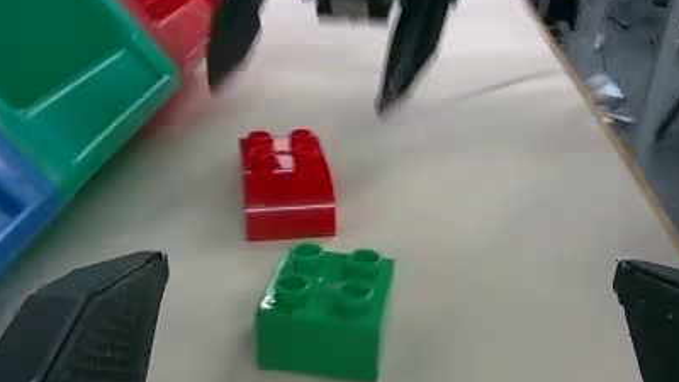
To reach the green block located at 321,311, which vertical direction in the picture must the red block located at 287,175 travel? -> Down.
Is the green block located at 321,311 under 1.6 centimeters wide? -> Nope.
